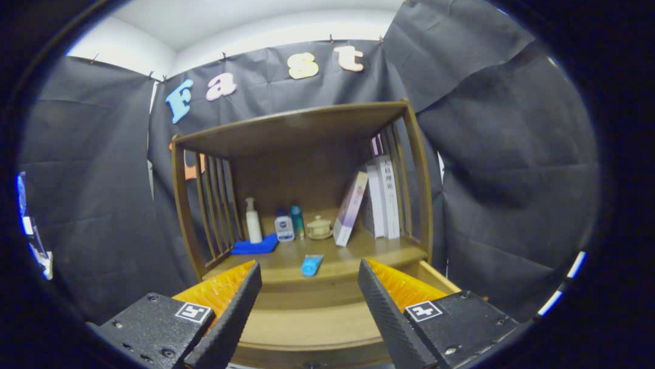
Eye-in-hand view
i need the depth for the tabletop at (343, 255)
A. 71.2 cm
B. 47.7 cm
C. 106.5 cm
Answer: B
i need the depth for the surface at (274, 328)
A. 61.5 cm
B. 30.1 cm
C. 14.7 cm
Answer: B
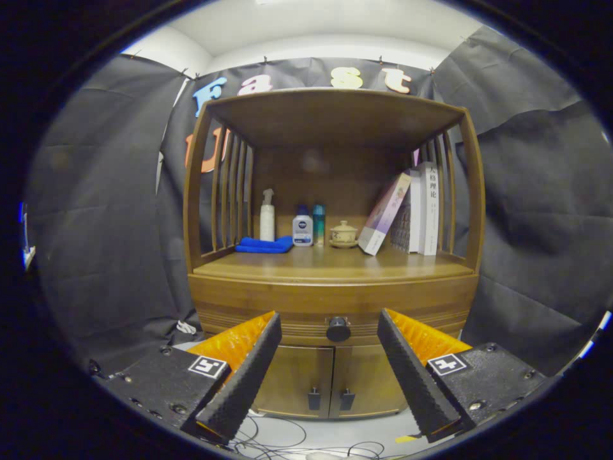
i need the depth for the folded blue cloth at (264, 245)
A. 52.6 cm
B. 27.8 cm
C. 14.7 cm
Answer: A
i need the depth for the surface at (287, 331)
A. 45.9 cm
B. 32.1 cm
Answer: B
